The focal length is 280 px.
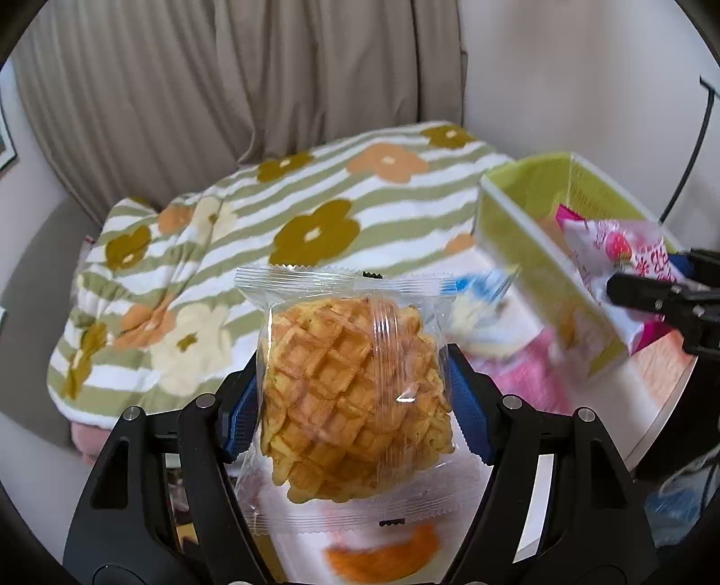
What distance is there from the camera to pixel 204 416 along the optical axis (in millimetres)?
63

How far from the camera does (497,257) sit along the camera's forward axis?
0.38 m

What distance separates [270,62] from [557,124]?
119.7cm

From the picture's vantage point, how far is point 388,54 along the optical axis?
99.0cm

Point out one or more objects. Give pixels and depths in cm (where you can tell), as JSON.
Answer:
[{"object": "lime green box", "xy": [527, 234], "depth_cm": 28.5}, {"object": "clear-wrapped waffle pastry", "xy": [356, 396]}]

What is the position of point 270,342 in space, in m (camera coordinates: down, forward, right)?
(0.024, 0.094, -0.032)

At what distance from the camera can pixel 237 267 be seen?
744mm

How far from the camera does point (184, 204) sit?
1008 mm

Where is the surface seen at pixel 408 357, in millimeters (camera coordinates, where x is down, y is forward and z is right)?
(31, 100, 18)

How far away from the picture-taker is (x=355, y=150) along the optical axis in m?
1.00

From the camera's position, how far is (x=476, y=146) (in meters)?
0.98

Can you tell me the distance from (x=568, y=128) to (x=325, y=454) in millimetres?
1157

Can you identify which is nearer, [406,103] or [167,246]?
[167,246]

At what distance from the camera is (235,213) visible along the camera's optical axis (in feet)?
3.07

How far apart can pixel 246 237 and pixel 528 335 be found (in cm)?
81.0

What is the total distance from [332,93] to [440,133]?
0.53 m

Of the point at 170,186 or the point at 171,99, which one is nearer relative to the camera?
the point at 171,99

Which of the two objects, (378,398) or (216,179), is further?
(216,179)
